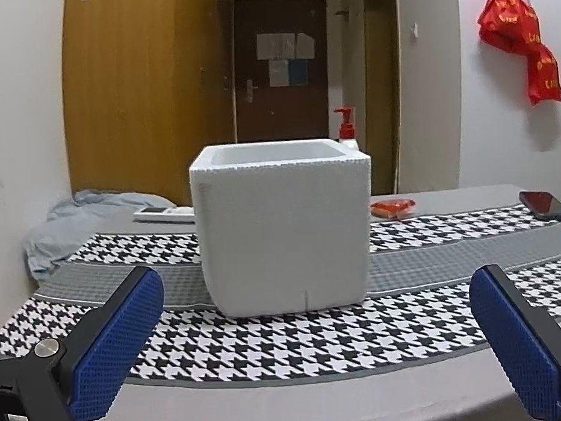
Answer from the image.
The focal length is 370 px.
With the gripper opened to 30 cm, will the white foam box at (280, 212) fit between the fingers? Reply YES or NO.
YES.
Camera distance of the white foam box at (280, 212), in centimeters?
Around 34.7 cm.
